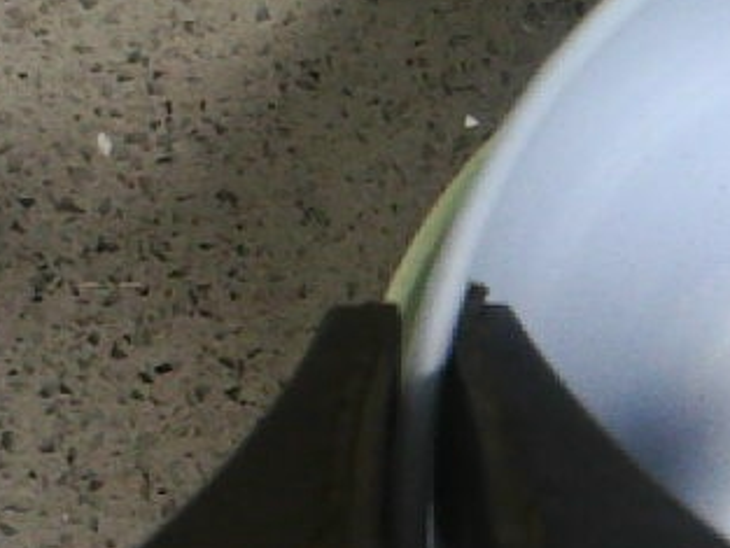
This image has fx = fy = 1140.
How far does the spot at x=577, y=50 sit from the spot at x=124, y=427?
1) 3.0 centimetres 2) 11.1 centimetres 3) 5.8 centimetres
2)
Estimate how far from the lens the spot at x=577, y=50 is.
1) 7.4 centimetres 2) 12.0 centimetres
2)
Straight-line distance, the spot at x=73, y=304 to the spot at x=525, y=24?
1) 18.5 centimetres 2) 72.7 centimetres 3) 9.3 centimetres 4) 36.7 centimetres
3)
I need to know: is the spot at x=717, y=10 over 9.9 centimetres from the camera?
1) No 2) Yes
2)
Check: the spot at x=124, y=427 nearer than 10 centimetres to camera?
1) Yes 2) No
2)
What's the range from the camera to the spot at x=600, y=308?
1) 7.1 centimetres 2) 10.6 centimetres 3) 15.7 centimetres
3)
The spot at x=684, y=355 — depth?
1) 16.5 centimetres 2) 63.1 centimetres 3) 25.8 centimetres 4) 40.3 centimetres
1)
